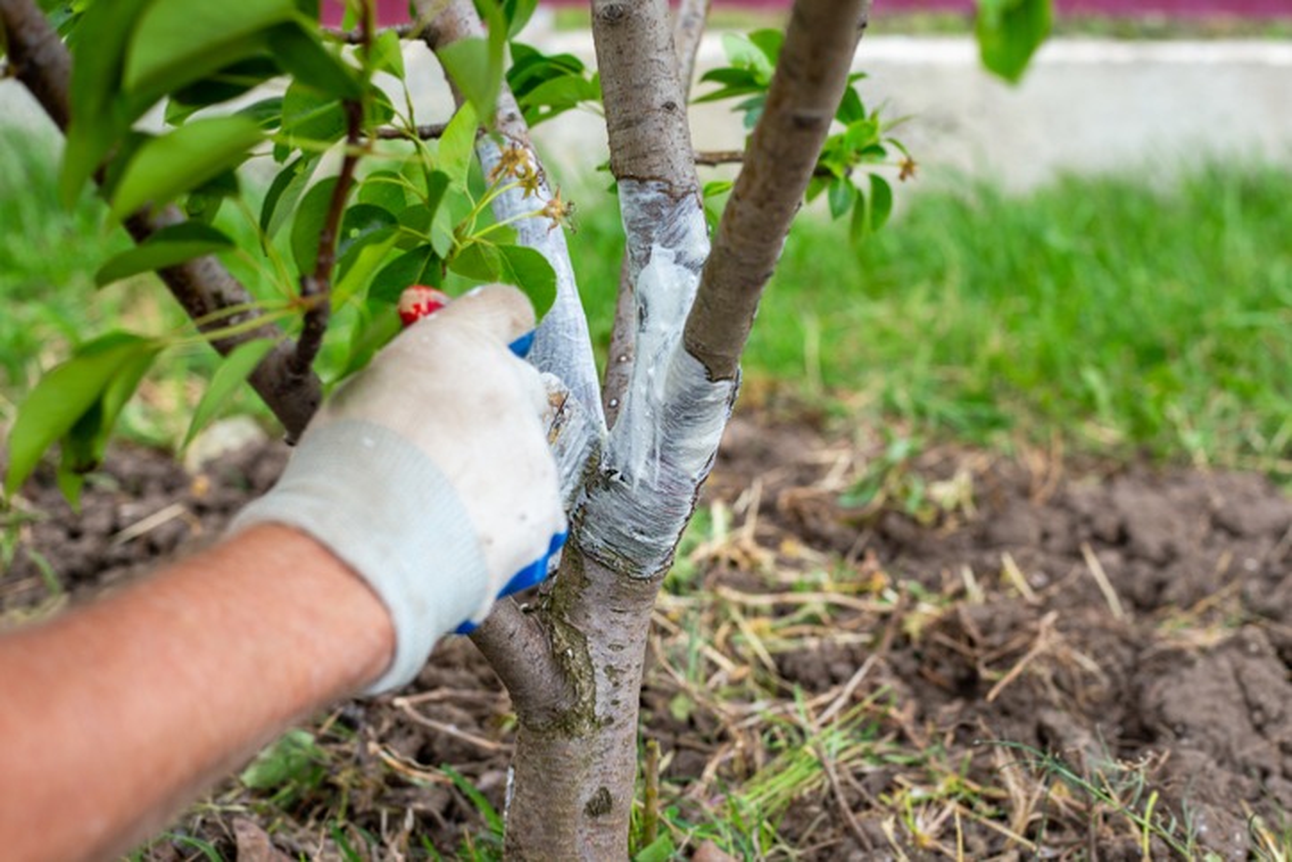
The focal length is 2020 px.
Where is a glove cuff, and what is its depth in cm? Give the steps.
Location: (382, 530)
Edge pixels: (307, 434), (457, 623)
Span in the image = sqrt((457 - 307)^2 + (623 - 434)^2) = 241 px
Real span ≈ 8.5 cm
Depth = focal length * real span / span in the image = 2020 * 8.5 / 241 = 71.2 cm
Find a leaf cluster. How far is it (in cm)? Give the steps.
Location: (839, 149)
Edge pixels: (723, 49), (891, 200)
Span in the image = sqrt((891 - 723)^2 + (200 - 49)^2) = 226 px
Real span ≈ 10.8 cm
Depth = focal length * real span / span in the image = 2020 * 10.8 / 226 = 96.5 cm
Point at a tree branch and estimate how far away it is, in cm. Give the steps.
Location: (327, 250)
Edge pixels: (302, 372), (359, 104)
Span in the image = sqrt((359 - 302)^2 + (372 - 104)^2) = 274 px
Real span ≈ 9.7 cm
Depth = focal length * real span / span in the image = 2020 * 9.7 / 274 = 71.5 cm
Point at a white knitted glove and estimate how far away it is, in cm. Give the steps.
Location: (430, 475)
Edge pixels: (373, 693), (480, 290)
Span in the image = sqrt((480 - 373)^2 + (693 - 290)^2) = 417 px
Real span ≈ 15.1 cm
Depth = focal length * real span / span in the image = 2020 * 15.1 / 417 = 73.1 cm
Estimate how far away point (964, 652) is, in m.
1.204
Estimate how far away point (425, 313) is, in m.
0.772
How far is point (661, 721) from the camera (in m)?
1.137
